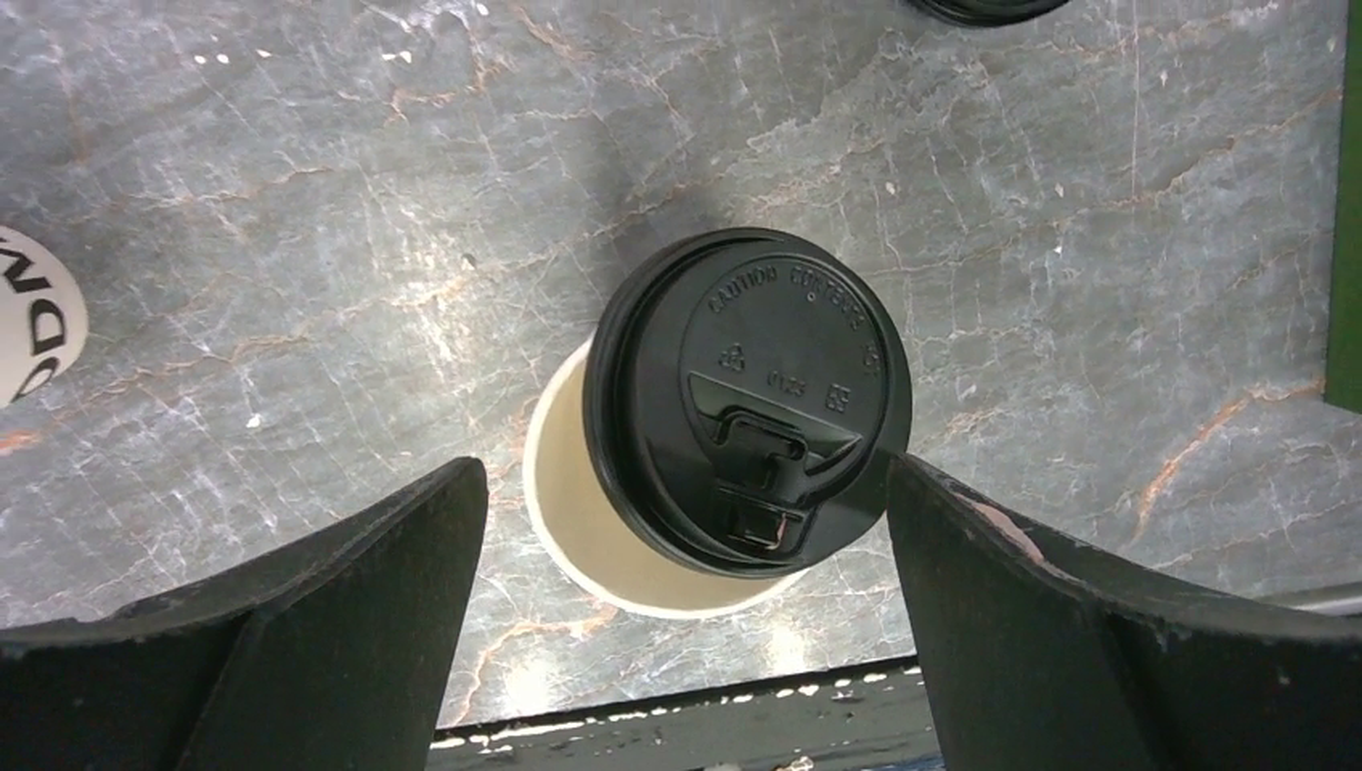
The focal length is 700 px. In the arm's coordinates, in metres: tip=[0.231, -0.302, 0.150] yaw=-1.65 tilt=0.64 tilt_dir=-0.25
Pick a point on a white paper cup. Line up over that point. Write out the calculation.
White paper cup: at (607, 561)
Where the gripper would land: (677, 457)
Offset right in the image ≈ -0.017 m
Offset up in the image ≈ -0.037 m
Image right, in the arm's axes = (cos(yaw), sin(yaw)) = (cos(-1.65), sin(-1.65)) = (-0.079, -0.997)
Image up, in the arm's axes = (-sin(yaw), cos(yaw)) = (0.997, -0.079)
Move = offset right × image right + offset up × image up = -0.017 × (-0.079, -0.997) + (-0.037) × (0.997, -0.079) = (-0.036, 0.020) m
Target = tip + move = (0.231, -0.302) + (-0.036, 0.020) = (0.195, -0.282) m
Length of the move = √((-0.036)² + 0.020²) = 0.041 m
Already lined up (within 0.02 m)? 0.041 ≥ 0.02, so no
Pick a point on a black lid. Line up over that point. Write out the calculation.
Black lid: at (749, 392)
Where the gripper would land: (677, 457)
Offset right in the image ≈ 0.018 m
Offset up in the image ≈ 0.012 m
Image right, in the arm's axes = (cos(yaw), sin(yaw)) = (cos(-1.65), sin(-1.65)) = (-0.079, -0.997)
Image up, in the arm's axes = (-sin(yaw), cos(yaw)) = (0.997, -0.079)
Move = offset right × image right + offset up × image up = 0.018 × (-0.079, -0.997) + 0.012 × (0.997, -0.079) = (0.011, -0.019) m
Target = tip + move = (0.231, -0.302) + (0.011, -0.019) = (0.242, -0.321) m
Length of the move = √(0.011² + (-0.019)²) = 0.022 m
Already lined up (within 0.02 m)? 0.022 ≥ 0.02, so no
